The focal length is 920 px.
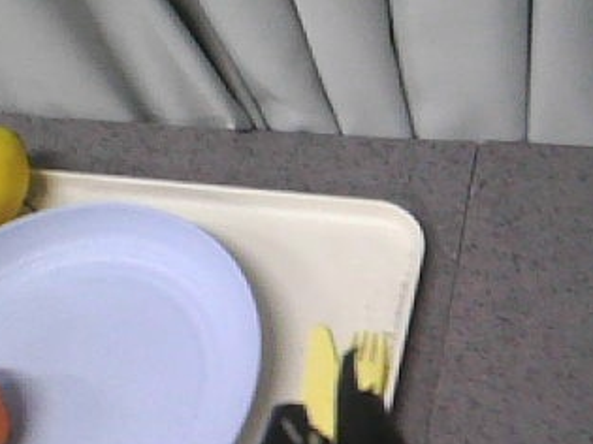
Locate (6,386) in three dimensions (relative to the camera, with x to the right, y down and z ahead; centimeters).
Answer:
(-16.1, 9.2, 52.1)

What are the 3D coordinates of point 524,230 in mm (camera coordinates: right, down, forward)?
(131, 5, 531)

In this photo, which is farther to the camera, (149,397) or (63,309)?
(63,309)

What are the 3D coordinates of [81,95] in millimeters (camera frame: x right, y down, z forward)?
(-145, -86, 629)

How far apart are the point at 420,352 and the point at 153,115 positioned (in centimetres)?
26.0

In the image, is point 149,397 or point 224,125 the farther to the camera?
point 224,125

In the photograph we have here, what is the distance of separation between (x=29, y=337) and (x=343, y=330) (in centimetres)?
18.3

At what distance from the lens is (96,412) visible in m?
0.50

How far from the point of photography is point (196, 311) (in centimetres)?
53.0

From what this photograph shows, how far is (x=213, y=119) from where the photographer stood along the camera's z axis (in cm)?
61.6

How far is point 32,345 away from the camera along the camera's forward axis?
53.5cm

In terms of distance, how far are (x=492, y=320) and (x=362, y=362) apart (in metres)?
0.07

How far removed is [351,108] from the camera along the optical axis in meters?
0.58

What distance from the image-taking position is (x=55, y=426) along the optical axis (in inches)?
19.76

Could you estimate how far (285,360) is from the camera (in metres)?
0.50

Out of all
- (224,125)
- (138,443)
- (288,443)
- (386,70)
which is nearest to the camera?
(288,443)

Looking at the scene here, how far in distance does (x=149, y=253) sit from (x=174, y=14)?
0.466 ft

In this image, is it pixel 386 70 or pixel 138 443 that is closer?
pixel 138 443

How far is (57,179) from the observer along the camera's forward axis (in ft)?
1.97

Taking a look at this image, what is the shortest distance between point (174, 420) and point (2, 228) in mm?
157

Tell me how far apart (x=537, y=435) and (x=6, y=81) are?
16.28 inches

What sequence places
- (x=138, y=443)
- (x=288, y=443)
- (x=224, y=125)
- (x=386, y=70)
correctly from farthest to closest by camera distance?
(x=224, y=125)
(x=386, y=70)
(x=138, y=443)
(x=288, y=443)

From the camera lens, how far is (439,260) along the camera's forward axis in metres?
0.53
